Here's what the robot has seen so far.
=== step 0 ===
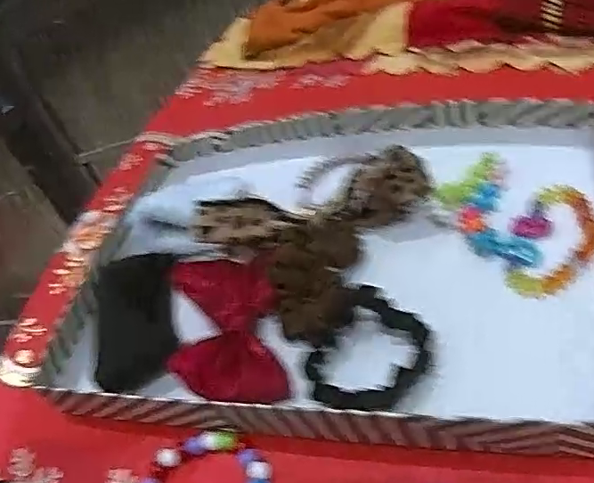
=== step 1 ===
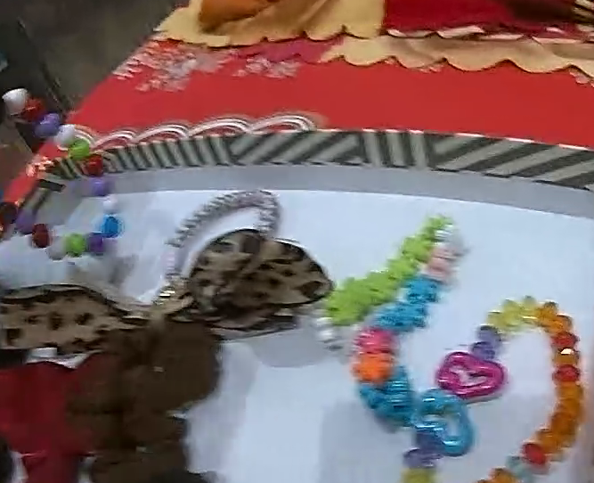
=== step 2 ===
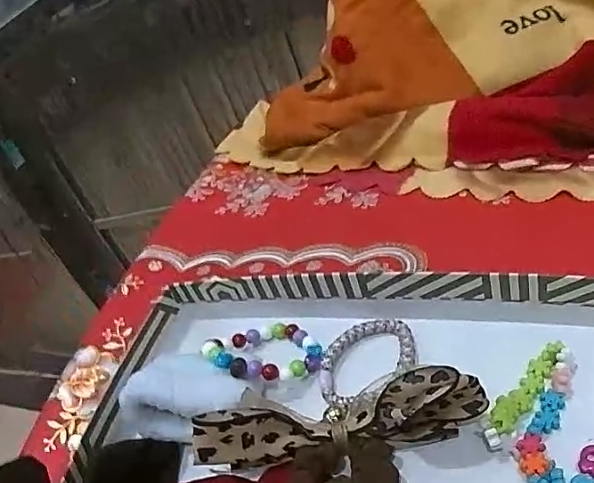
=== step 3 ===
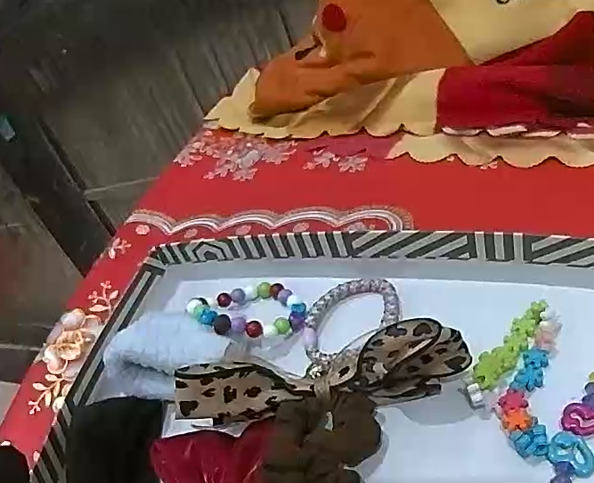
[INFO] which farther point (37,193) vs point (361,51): point (37,193)
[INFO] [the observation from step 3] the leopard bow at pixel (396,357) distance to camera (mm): 238
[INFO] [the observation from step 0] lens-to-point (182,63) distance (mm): 984
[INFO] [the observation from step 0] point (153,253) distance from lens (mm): 373
